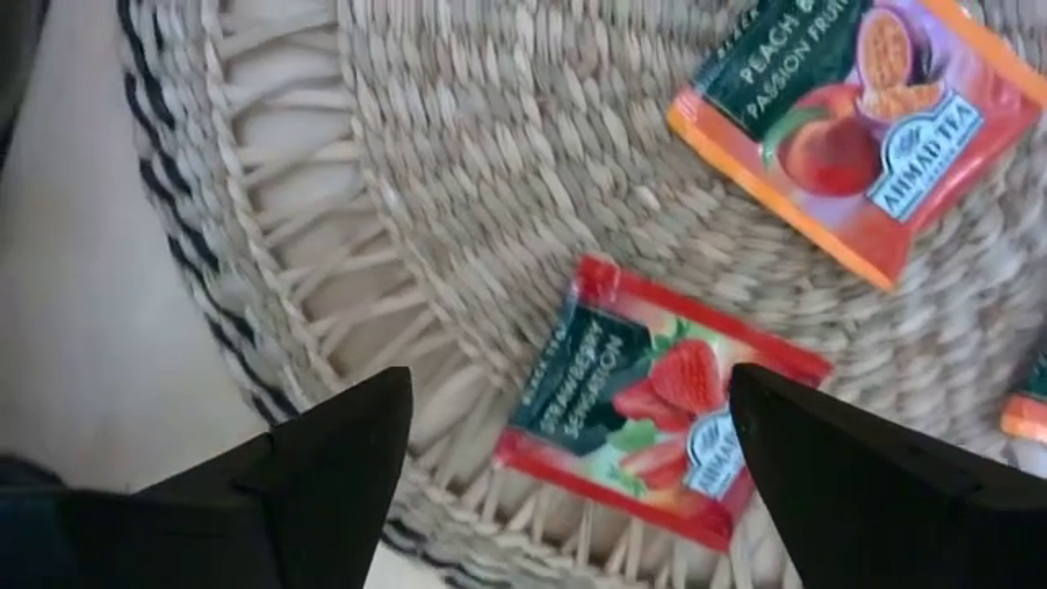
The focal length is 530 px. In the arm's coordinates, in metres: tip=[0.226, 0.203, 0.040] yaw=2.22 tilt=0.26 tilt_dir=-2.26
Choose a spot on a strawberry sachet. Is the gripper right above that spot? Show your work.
Strawberry sachet: at (656, 408)
Where the gripper would land: (572, 358)
Offset right in the image ≈ 0.023 m
Offset up in the image ≈ -0.014 m
Image right, in the arm's axes = (cos(yaw), sin(yaw)) = (cos(2.22), sin(2.22)) = (-0.605, 0.797)
Image up, in the arm's axes = (-sin(yaw), cos(yaw)) = (-0.797, -0.605)
Move = offset right × image right + offset up × image up = 0.023 × (-0.605, 0.797) + (-0.014) × (-0.797, -0.605) = (-0.003, 0.027) m
New position = tip + move = (0.226, 0.203) + (-0.003, 0.027) = (0.223, 0.230) m
Distance to move = √((-0.003)² + 0.027²) = 0.027 m
Lined up (within 0.02 m)? 0.027 ≥ 0.02, so no
